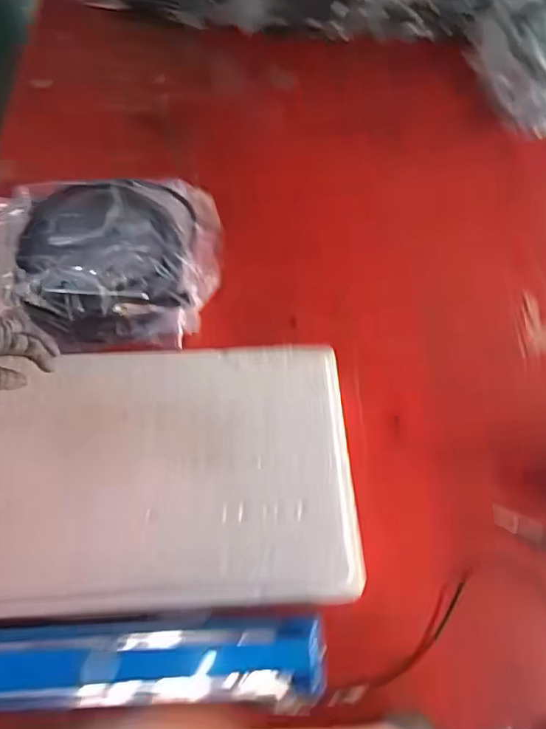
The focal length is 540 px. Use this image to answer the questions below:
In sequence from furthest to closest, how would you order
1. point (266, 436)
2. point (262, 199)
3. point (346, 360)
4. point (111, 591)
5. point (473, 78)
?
1. point (262, 199)
2. point (473, 78)
3. point (346, 360)
4. point (266, 436)
5. point (111, 591)

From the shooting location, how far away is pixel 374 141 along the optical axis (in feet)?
3.74

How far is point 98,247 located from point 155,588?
427 mm

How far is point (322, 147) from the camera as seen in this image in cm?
117.6

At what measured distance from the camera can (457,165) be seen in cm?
114.0

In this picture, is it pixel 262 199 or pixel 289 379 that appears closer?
pixel 289 379

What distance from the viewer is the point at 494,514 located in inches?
26.16

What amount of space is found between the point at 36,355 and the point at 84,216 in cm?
26.1

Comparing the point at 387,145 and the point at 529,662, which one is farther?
the point at 387,145

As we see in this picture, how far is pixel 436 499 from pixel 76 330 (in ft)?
1.65

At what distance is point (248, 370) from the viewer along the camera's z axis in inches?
25.75

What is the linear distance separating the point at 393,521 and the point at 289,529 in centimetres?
18.1

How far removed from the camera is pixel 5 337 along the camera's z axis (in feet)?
1.72

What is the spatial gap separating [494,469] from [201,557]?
1.226 ft

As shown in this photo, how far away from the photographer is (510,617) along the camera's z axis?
0.62 meters

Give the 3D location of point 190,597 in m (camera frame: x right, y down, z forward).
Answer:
(-0.081, 0.228, 0.545)

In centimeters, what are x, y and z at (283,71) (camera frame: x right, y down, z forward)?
(2.2, -59.5, 105.9)

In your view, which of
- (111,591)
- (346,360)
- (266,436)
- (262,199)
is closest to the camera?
(111,591)

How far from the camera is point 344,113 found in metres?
1.11

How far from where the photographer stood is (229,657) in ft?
1.54

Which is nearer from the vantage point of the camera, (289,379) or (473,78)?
(289,379)

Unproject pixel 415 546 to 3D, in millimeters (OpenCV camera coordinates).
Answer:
(177, 225, 682)

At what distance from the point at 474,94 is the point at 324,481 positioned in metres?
0.88
